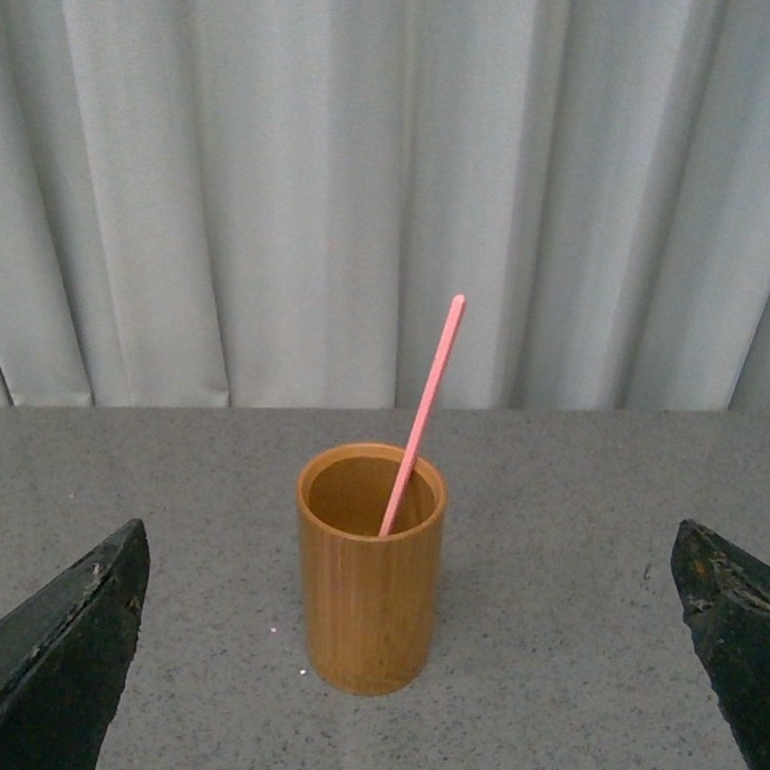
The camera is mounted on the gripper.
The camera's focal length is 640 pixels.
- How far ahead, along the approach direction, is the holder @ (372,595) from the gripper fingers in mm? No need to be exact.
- 162 millimeters forward.
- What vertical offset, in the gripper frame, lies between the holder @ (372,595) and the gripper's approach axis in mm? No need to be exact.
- I'd say 192 millimeters down.
